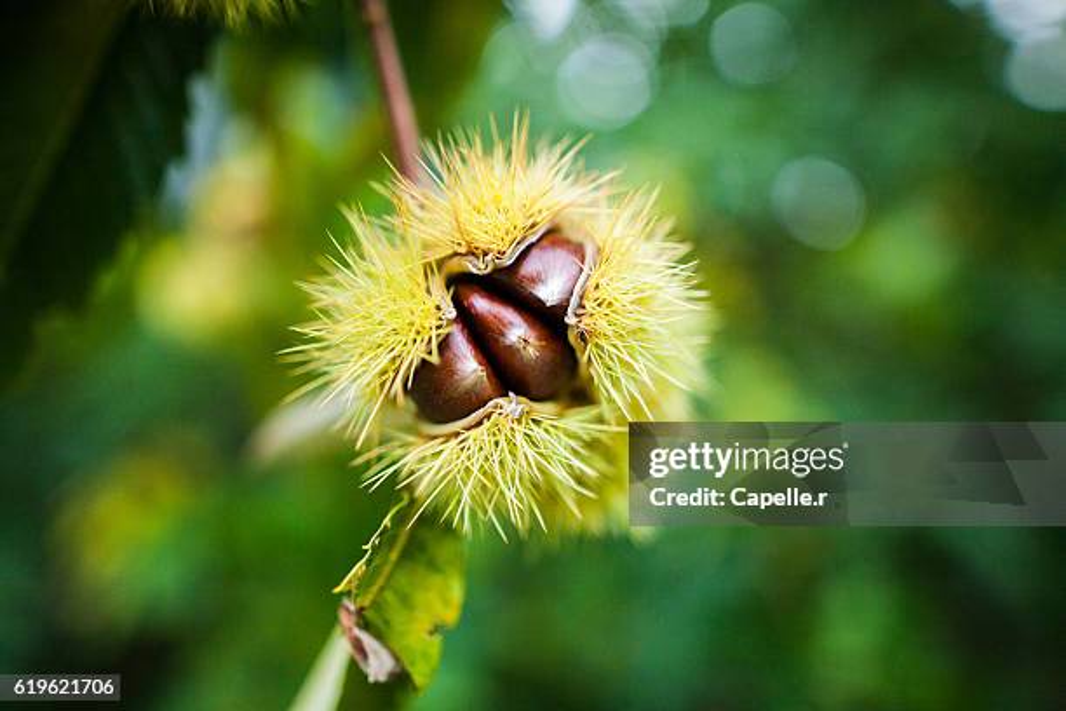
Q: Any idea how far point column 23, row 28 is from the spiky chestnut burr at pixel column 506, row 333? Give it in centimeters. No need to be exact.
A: 13 cm
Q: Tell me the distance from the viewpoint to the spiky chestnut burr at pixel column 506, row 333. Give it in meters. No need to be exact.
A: 0.22 m
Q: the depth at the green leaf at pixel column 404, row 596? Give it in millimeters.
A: 223 mm
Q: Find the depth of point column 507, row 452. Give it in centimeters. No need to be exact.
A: 22 cm
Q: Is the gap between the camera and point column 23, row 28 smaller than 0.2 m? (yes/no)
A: no
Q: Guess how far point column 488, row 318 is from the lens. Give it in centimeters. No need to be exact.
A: 22 cm
